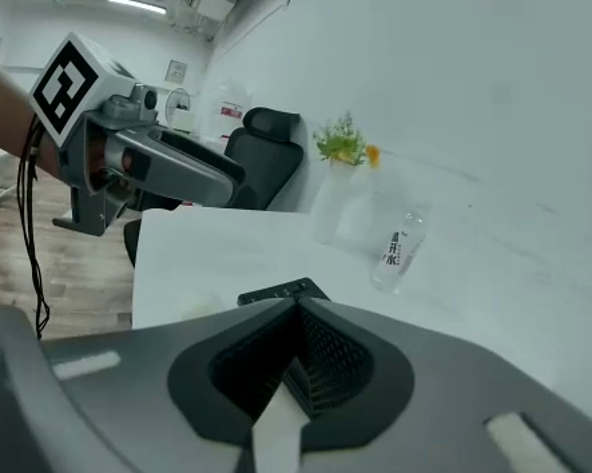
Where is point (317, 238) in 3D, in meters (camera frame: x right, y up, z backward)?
(0.061, -0.006, -0.579)

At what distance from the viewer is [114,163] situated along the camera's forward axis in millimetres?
110

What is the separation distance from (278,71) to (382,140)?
3.121 feet

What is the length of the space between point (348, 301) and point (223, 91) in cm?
161.9

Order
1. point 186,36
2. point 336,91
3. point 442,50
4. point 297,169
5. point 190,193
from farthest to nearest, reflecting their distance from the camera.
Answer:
1. point 186,36
2. point 297,169
3. point 336,91
4. point 442,50
5. point 190,193

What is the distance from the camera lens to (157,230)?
406mm

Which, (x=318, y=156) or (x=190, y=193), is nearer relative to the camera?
(x=190, y=193)

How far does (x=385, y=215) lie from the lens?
1.879 ft

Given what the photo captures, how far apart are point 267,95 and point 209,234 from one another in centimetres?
112.0

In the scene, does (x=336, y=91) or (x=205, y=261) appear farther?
(x=336, y=91)

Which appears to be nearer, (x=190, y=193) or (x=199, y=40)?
(x=190, y=193)

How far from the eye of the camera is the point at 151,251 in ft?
1.138

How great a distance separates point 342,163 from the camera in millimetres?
495

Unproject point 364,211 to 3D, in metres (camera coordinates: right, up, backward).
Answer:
(0.222, 0.077, -0.634)

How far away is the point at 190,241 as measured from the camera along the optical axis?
0.413 m

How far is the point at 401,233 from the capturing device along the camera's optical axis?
1.286 ft

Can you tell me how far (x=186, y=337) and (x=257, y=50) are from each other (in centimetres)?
207.5

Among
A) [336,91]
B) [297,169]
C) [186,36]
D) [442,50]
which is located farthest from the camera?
[186,36]

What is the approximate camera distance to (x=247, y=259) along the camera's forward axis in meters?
0.417

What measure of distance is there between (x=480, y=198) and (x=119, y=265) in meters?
2.037

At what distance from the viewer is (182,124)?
2.073 meters

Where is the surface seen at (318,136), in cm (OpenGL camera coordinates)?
(6.4, 27.8, -52.0)

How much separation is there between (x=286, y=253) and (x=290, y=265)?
0.152 feet
